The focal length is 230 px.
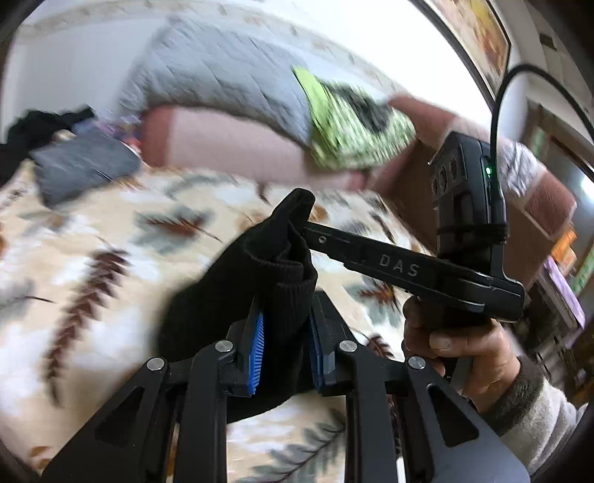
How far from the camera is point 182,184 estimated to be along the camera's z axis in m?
0.48

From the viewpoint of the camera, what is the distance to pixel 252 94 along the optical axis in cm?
53.0

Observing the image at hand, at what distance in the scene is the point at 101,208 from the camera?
0.995ft

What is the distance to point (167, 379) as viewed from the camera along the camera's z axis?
62 mm

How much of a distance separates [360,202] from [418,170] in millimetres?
329

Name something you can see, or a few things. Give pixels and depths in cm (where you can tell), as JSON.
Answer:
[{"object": "grey quilted pillow", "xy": [223, 86], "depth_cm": 48.9}, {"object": "pink headboard bolster", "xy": [230, 149], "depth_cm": 59.8}, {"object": "leaf-patterned bed cover", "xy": [93, 268], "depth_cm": 22.3}, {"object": "green patterned cloth", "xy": [349, 126], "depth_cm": 63.5}, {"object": "folded grey garment", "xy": [82, 167]}]

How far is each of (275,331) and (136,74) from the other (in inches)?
26.20

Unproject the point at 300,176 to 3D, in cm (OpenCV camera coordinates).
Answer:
(4.8, -21.4, 72.2)

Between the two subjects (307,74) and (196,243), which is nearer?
(196,243)

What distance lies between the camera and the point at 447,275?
86 millimetres

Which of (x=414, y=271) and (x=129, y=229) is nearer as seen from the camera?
(x=414, y=271)

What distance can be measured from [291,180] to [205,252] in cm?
45.9

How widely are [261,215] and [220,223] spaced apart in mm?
102

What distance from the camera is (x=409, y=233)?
28.76 inches

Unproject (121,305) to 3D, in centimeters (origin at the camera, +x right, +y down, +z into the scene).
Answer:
(-19.1, 7.4, 21.0)

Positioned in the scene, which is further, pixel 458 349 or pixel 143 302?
pixel 143 302

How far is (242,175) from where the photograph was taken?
649 mm

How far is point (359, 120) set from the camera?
0.66m
